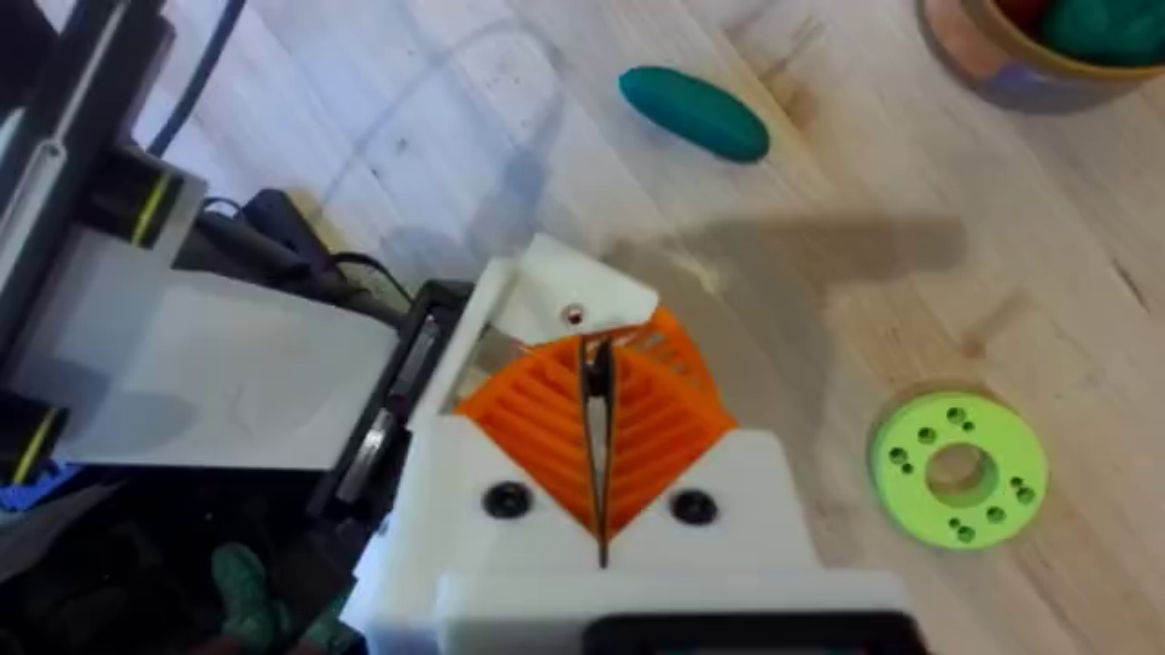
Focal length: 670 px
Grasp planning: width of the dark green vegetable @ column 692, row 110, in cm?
3.4 cm.
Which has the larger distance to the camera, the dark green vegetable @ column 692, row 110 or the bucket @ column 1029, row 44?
The dark green vegetable.
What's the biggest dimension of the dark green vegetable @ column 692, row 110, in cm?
9.4 cm.
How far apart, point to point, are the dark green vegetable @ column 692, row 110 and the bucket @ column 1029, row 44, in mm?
155 mm.
